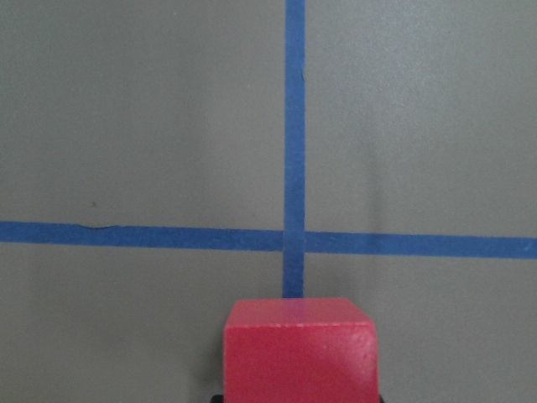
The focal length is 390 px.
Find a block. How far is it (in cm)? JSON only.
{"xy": [306, 350], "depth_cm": 12.7}
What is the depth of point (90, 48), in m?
0.199
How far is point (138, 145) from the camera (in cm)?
19.2
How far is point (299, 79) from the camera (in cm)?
19.4
